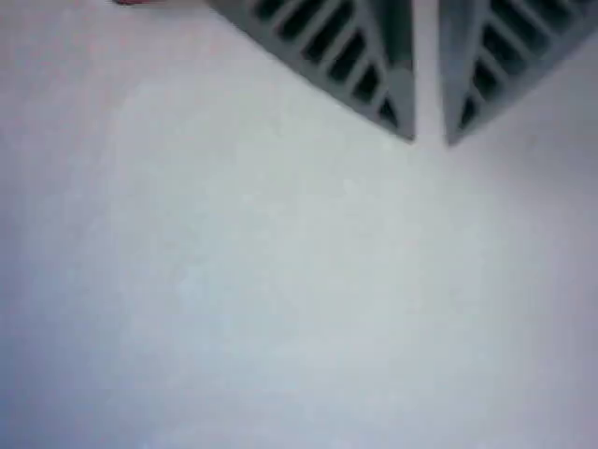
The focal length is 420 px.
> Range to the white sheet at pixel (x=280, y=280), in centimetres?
I'd estimate 16.7 centimetres.
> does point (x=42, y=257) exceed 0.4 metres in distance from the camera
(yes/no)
no
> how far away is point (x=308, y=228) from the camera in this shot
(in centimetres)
It's roughly 17.4 centimetres from the lens.
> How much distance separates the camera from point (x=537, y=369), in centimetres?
I'd say 16.1 centimetres.
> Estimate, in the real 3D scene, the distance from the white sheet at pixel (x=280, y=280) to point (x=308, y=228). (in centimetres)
approx 2.4 centimetres
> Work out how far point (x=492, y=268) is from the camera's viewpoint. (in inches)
Depth: 6.8 inches.
